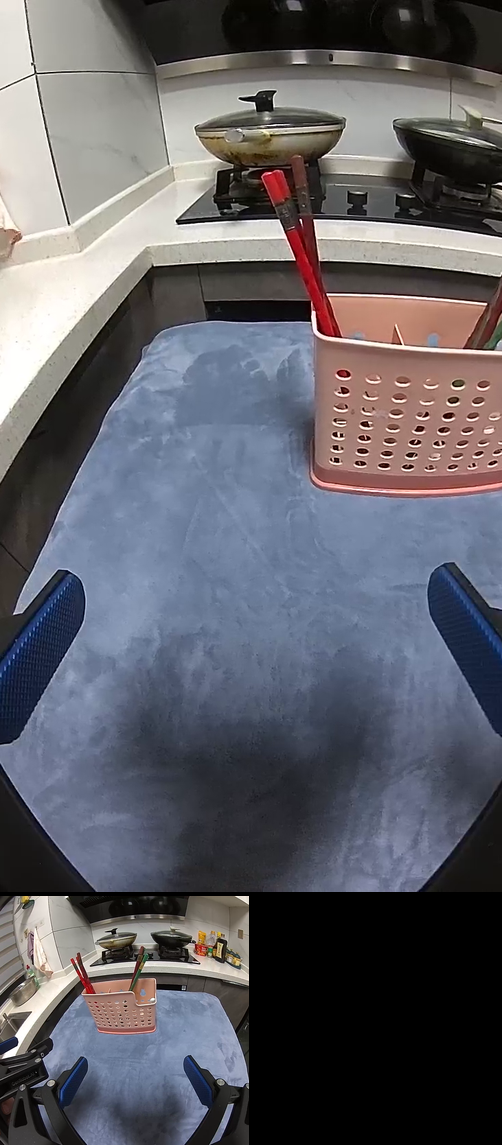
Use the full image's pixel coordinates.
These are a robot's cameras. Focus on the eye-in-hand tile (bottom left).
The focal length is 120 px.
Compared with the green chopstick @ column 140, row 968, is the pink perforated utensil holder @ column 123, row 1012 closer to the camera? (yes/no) No
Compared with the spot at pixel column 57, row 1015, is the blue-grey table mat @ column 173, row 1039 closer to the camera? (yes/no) Yes
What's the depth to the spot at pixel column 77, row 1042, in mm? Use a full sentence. From the lens, the spot at pixel column 77, row 1042 is about 364 millimetres away.
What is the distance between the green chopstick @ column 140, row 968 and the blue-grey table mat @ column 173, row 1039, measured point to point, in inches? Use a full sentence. Taking depth into account, the green chopstick @ column 140, row 968 and the blue-grey table mat @ column 173, row 1039 are 8 inches apart.
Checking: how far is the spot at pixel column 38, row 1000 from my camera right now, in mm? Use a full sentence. The camera sees the spot at pixel column 38, row 1000 at a depth of 546 millimetres.
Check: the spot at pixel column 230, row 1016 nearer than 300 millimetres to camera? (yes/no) No
